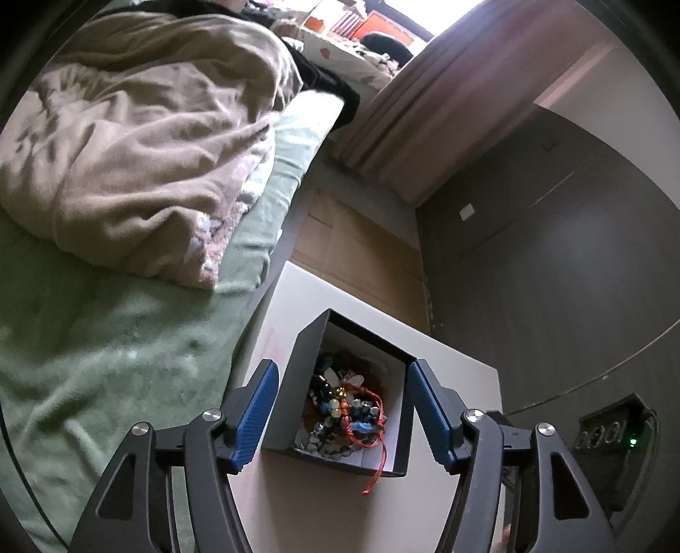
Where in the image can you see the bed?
(106, 340)

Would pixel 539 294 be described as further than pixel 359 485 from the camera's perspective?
Yes

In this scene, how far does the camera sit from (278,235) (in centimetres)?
33.1

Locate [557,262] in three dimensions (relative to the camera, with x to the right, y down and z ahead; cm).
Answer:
(74.3, -11.6, 67.0)

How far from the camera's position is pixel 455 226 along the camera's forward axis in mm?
1250

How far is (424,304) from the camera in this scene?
1197 millimetres

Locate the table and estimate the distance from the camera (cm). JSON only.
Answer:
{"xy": [446, 357], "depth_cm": 36.5}

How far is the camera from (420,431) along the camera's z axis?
0.271 metres

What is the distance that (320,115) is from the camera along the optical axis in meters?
0.609

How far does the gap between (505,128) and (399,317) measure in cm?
124.7

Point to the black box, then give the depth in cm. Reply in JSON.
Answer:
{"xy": [306, 362], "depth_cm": 18.6}

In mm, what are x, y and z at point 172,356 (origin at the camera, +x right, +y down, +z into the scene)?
(-134, 48, 172)

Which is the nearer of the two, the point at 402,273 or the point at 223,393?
the point at 223,393

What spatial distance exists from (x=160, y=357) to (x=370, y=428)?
0.179 metres

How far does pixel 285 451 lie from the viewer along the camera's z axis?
0.487 feet

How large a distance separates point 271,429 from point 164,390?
88 millimetres

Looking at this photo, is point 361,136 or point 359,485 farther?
point 361,136

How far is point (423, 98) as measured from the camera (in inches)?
39.99

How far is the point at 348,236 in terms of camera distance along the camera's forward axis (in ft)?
3.733

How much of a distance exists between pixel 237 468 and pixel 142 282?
0.634ft
